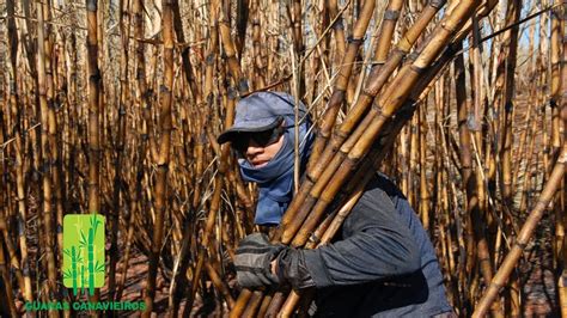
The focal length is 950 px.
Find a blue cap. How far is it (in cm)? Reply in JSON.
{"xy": [261, 114], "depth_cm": 271.1}
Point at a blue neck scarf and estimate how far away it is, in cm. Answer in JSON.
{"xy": [278, 175], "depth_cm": 271.1}
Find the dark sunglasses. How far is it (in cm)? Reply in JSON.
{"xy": [257, 139], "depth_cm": 274.2}
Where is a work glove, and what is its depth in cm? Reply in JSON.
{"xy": [256, 261], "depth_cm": 257.9}
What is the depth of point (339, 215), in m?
2.57
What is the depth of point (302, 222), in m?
2.54
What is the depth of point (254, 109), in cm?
271.3
